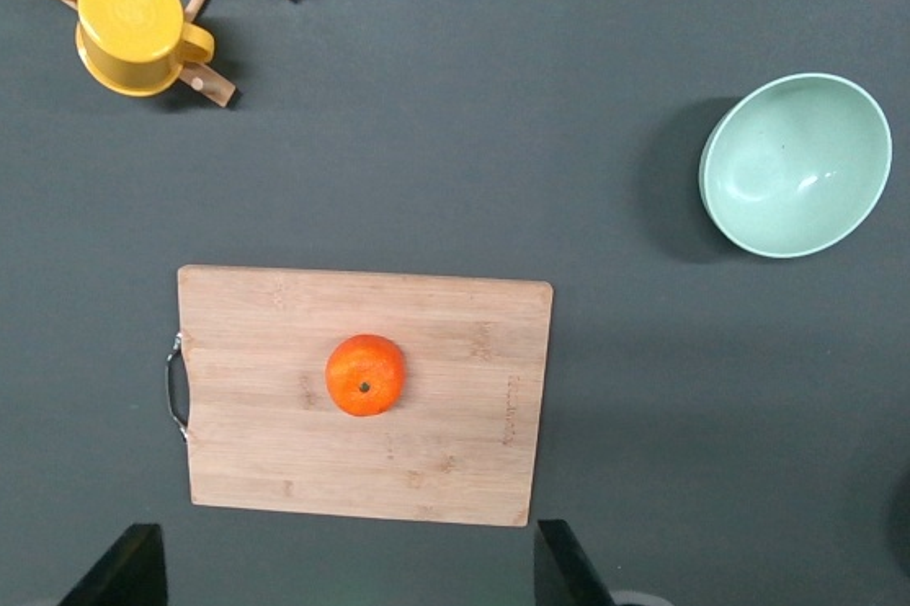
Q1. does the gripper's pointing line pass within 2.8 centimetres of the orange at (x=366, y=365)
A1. yes

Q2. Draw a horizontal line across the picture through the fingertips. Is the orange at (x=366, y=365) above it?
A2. yes

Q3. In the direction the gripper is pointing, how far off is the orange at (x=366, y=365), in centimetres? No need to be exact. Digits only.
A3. 36

